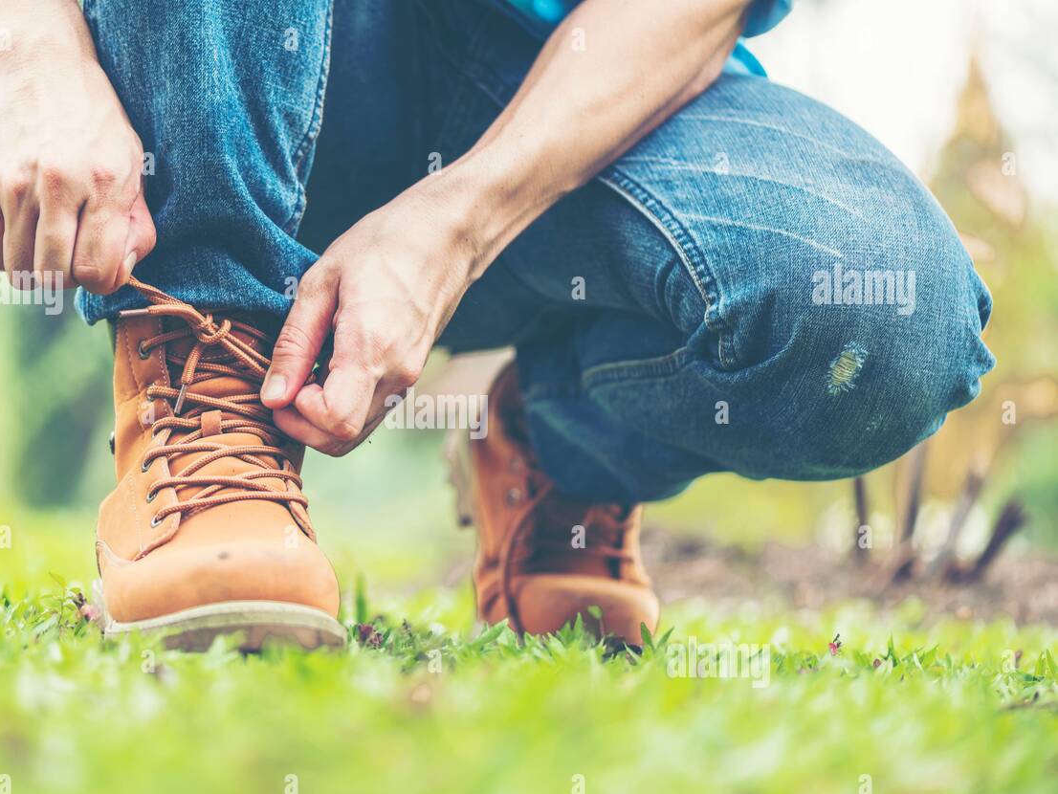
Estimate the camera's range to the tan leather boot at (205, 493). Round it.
69 cm

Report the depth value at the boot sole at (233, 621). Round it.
65 cm

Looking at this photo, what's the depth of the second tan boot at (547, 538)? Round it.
91 cm

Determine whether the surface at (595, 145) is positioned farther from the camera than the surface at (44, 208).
Yes

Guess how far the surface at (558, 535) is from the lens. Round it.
91 cm

